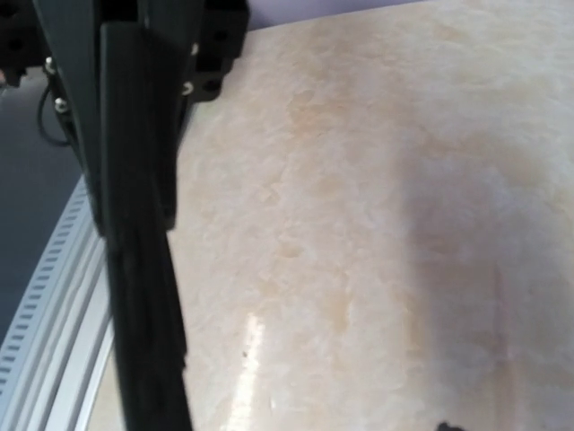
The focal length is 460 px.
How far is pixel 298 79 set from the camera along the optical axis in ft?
1.69

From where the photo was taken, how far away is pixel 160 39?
131 mm

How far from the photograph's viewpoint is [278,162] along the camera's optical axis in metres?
0.43

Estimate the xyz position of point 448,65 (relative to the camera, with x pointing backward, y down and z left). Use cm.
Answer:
(-45.9, -16.1, -17.7)

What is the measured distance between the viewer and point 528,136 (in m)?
0.37

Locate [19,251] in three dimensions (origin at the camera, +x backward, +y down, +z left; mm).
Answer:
(-462, 40, 290)

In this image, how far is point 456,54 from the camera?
0.47 meters

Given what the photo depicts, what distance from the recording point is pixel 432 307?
300 mm

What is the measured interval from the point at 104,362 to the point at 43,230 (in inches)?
7.99

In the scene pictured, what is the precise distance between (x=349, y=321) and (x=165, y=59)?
0.761 ft

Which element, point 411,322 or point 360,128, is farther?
point 360,128

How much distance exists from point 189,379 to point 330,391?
10.3 centimetres

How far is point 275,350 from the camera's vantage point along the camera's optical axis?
0.31m

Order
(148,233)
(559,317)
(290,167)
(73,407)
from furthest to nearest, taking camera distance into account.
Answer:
(290,167) > (73,407) > (559,317) > (148,233)

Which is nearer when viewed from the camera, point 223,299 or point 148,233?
point 148,233

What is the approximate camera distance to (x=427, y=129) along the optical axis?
1.334ft

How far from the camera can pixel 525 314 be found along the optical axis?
0.28 m

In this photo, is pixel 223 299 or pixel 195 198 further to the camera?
pixel 195 198

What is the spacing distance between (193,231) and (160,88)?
28.7cm

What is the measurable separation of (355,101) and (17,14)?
370 millimetres

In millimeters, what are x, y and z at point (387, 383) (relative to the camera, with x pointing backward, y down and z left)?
(-277, 106, -67)

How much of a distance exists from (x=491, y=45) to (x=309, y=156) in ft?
0.81

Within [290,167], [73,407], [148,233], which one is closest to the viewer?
[148,233]
